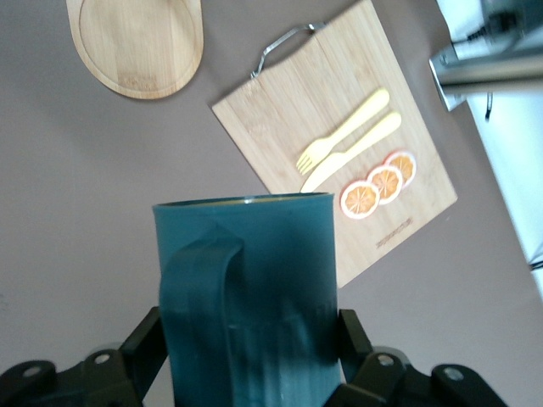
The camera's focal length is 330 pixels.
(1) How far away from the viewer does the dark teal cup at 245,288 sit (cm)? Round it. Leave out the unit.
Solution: 11
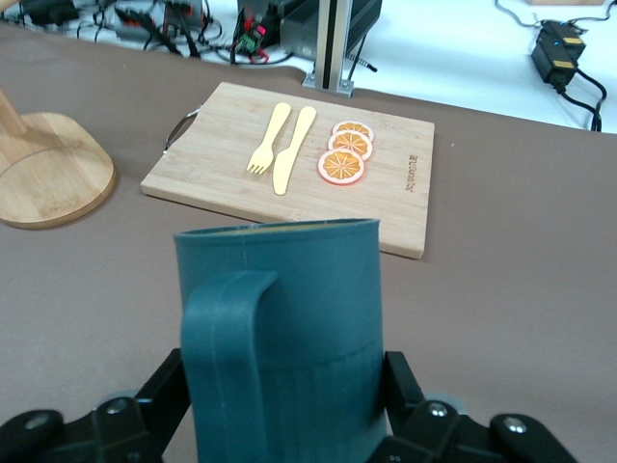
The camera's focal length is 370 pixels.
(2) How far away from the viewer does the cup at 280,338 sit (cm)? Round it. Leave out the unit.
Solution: 11
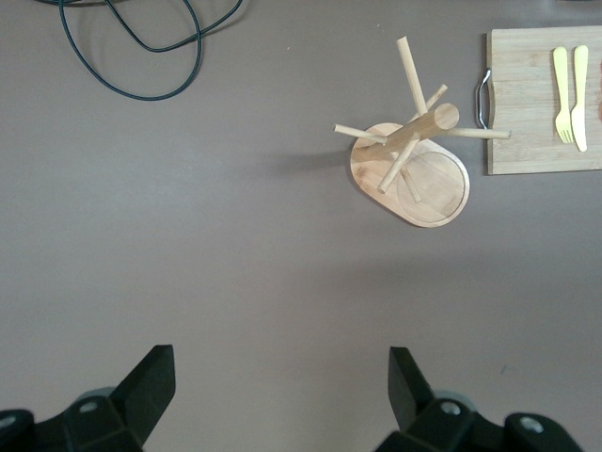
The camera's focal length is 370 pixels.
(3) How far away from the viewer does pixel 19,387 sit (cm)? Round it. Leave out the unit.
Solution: 62
